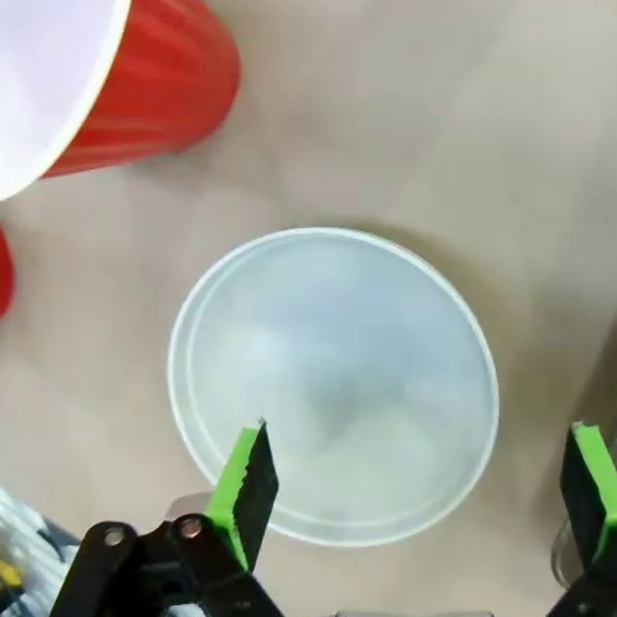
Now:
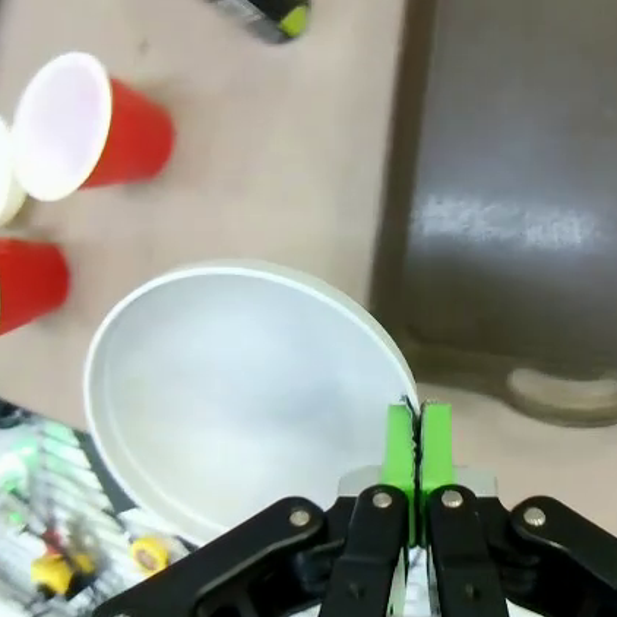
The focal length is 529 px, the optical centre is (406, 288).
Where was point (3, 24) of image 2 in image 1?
out of view
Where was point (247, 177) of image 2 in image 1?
[378, 197]
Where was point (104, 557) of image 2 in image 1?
[36, 574]
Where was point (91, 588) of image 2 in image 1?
[17, 604]
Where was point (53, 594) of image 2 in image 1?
out of view
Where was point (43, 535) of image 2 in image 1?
out of view
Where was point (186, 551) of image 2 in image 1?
hidden
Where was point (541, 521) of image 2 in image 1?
on the gripper
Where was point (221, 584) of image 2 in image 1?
on the gripper
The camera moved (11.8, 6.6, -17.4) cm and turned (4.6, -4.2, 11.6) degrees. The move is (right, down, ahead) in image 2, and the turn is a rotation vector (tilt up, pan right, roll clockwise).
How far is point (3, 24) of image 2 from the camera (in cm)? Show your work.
Match in image 1: out of view, so can't triangulate
Estimated depth ≈ 40.6 cm
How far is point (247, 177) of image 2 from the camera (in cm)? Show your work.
Match in image 1: (378, 197)
Lens distortion: too large to triangulate
Estimated depth ≈ 38.0 cm
